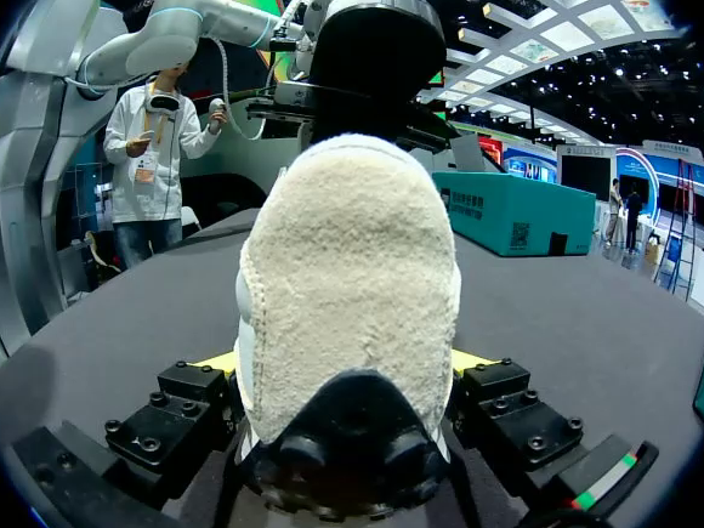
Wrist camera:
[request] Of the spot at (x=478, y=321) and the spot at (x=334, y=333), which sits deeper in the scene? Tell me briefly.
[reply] Farther: the spot at (x=478, y=321)
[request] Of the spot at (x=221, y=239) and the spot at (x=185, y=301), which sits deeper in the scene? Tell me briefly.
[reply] Farther: the spot at (x=221, y=239)
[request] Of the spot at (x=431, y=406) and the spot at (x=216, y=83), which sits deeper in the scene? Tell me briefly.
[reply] Farther: the spot at (x=216, y=83)
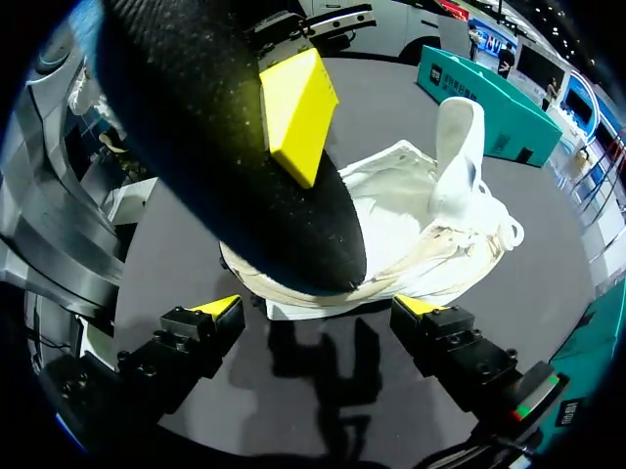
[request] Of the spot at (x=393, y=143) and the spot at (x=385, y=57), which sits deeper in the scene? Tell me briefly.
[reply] Farther: the spot at (x=385, y=57)
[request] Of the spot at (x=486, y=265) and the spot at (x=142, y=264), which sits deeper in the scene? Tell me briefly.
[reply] Farther: the spot at (x=142, y=264)
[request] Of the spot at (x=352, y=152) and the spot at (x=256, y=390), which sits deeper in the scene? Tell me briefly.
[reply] Farther: the spot at (x=352, y=152)
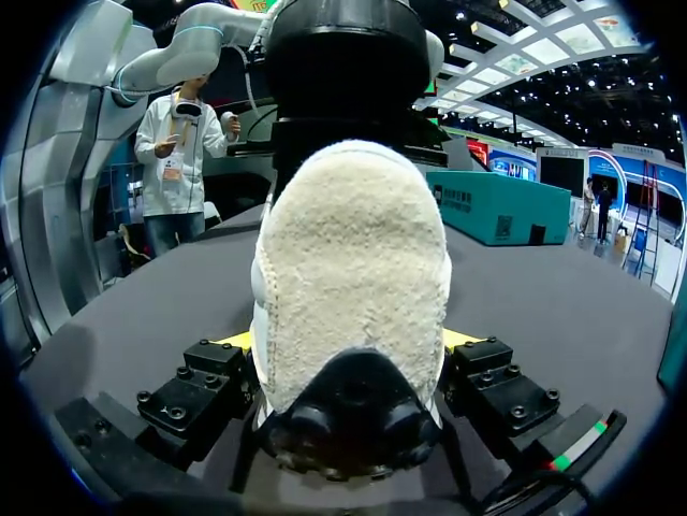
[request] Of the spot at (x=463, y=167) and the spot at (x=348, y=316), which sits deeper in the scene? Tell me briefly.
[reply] Farther: the spot at (x=463, y=167)
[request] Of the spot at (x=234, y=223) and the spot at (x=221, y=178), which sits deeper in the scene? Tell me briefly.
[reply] Farther: the spot at (x=221, y=178)
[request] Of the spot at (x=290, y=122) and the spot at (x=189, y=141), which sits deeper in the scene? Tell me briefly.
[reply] Farther: the spot at (x=189, y=141)
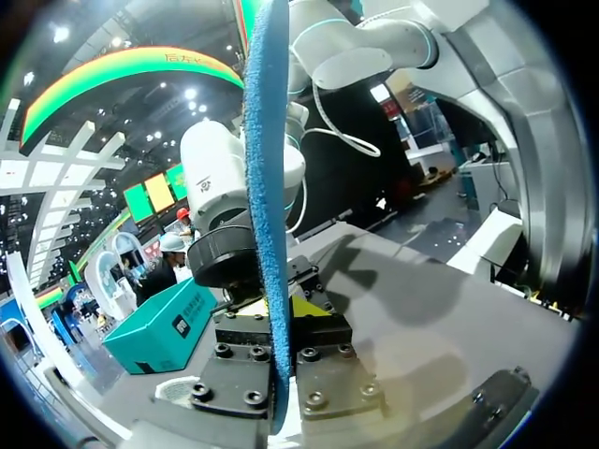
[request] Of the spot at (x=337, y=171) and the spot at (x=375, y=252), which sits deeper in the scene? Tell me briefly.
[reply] Farther: the spot at (x=337, y=171)
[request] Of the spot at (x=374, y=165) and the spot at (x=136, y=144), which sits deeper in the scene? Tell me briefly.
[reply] Farther: the spot at (x=136, y=144)
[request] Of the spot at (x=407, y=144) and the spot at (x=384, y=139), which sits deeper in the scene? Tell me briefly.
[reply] Farther: the spot at (x=407, y=144)
